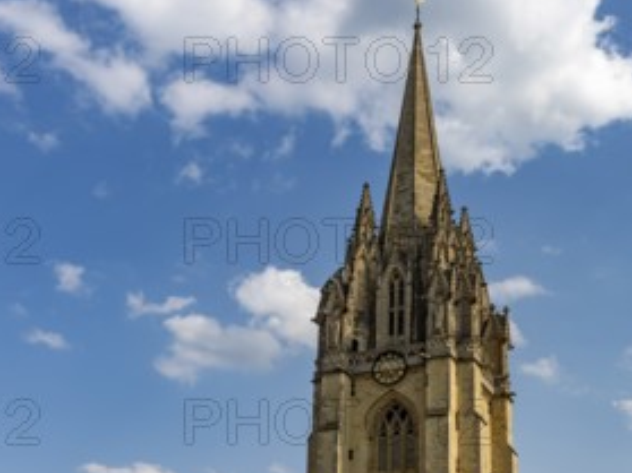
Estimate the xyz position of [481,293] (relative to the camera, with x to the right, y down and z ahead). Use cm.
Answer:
(943, 324, 5623)

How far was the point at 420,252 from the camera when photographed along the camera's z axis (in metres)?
56.2

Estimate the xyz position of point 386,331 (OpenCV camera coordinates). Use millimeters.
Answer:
(3855, 5207, 54146)

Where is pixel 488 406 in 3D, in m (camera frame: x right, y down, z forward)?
(9.35, 9.23, 53.22)

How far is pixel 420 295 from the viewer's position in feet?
178

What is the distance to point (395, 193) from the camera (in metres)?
60.3

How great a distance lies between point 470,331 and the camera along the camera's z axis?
51.6m

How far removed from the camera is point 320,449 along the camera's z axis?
168 ft

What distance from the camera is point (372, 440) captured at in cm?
5165

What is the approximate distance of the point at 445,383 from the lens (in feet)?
161

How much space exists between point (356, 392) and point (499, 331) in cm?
985

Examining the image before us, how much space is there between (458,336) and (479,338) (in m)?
1.48

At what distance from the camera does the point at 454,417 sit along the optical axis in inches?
1912

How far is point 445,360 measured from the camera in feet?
163

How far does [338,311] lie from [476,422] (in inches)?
399

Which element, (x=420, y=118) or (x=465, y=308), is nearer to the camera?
(x=465, y=308)

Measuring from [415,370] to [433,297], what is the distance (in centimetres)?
390

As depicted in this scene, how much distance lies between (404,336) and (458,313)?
3.26 meters

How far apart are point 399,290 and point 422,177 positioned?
849 centimetres
